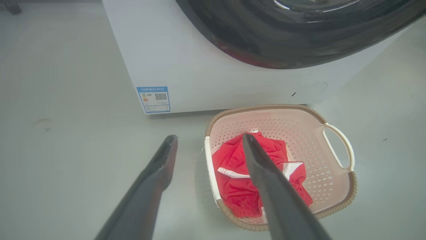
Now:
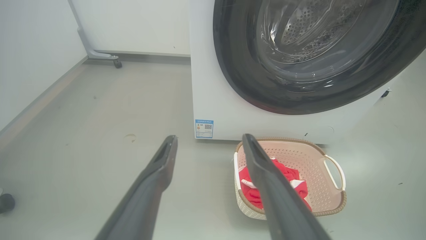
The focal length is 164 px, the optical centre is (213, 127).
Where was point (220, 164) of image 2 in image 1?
[187, 147]
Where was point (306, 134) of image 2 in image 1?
[294, 93]
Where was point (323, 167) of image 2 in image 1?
[321, 138]
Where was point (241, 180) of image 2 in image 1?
[217, 169]
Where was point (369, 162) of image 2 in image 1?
[355, 119]
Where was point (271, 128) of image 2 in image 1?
[252, 90]
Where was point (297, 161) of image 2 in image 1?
[284, 131]
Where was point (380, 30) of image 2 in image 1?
out of view
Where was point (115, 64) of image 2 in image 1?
[9, 8]
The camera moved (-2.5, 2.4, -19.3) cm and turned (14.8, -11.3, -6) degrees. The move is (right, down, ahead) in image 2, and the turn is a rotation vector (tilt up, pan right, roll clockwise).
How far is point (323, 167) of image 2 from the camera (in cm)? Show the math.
Same point in image 1: (321, 138)
Lens distortion: small
With the camera's turn undone = (321, 138) rotated by (-14.8, 11.3, 6) degrees = (381, 205)
Disparity in x = 381 - 323 = 58 px
Pixels from centre = 381 - 213 = 168 px
Depth = (focal length × move right - pixels from centre × move ahead) / disparity = (164 × (-2.5) - 168 × (-19.3)) / 58 = (-410 - (-3242.4)) / 58 = 2832.4 / 58 = 48.8 cm
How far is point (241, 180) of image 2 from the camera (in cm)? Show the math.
Same point in image 1: (217, 169)
Lens distortion: small
With the camera's turn undone = (217, 169) rotated by (-14.8, 11.3, 6) degrees = (245, 222)
Disparity in y = 222 - 180 = 42 px
Pixels from centre = 222 - 127 = 95 px
Depth = (focal length × move down - pixels from centre × move ahead) / disparity = (164 × 2.4 - 95 × (-19.3)) / 42 = (393.6 - (-1833.5)) / 42 = 2227.1 / 42 = 53.0 cm
